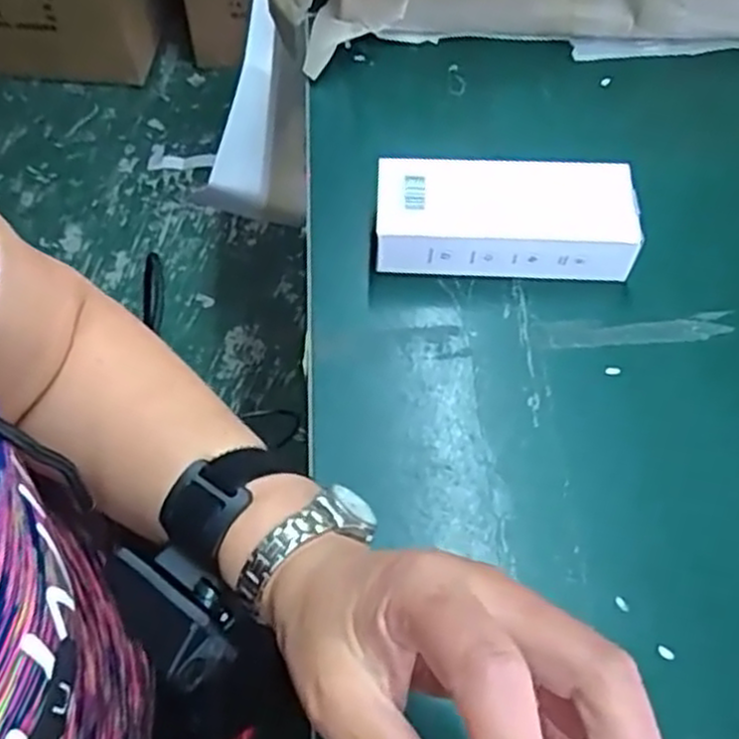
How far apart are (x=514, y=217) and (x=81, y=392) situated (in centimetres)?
27.3

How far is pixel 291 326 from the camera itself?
1.409 meters

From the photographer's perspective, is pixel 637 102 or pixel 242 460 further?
pixel 637 102

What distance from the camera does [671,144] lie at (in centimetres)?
55.8

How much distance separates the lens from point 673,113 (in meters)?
0.578

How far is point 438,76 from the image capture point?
0.595 metres

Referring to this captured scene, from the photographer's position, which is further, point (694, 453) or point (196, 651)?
point (694, 453)

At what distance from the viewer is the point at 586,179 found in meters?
0.479

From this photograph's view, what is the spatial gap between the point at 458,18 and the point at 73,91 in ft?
4.593

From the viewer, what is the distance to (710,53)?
608 millimetres

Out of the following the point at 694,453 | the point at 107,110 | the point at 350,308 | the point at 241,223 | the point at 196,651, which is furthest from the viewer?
the point at 107,110

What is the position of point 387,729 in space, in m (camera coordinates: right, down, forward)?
(0.005, 0.106, 0.223)

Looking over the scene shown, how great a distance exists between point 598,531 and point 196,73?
5.421 ft

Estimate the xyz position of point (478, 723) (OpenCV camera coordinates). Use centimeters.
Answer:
(2.8, 9.0, 19.2)

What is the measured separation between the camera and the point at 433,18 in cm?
59.2

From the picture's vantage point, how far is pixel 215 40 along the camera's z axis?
1.737m

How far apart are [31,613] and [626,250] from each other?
1.265 ft

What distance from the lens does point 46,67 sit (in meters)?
1.681

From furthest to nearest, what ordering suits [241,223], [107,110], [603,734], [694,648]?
[107,110] > [241,223] > [694,648] > [603,734]

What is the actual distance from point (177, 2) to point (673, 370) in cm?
163.5

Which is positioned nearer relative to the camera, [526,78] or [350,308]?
[350,308]

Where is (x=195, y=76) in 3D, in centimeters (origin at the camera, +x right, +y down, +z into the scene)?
(-40.7, -68.3, 176.7)

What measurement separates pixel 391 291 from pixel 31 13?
142.2 cm
